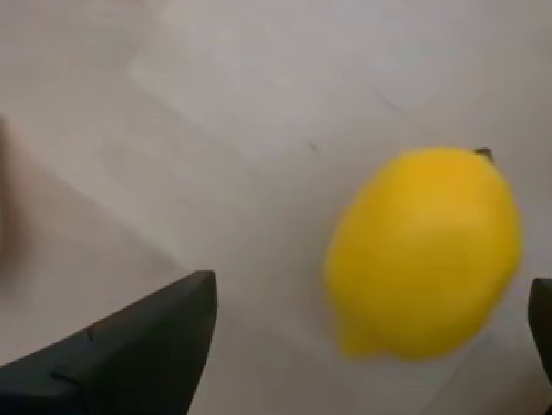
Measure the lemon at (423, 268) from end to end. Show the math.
Physical size ≈ 6.1 cm
Edge pixels: (423, 149), (423, 358)
Apparent size = 358 - 149 = 209 px
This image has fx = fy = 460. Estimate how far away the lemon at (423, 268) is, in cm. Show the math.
Distance from the camera = focal length × physical size / apparent size = 460 × 6.1 / 209 = 13.4 cm
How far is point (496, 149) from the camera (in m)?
0.17
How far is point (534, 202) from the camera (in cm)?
16.8
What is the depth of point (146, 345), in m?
0.07
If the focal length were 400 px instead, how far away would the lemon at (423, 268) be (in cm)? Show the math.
Distance from the camera = focal length × physical size / apparent size = 400 × 6.1 / 209 = 11.7 cm
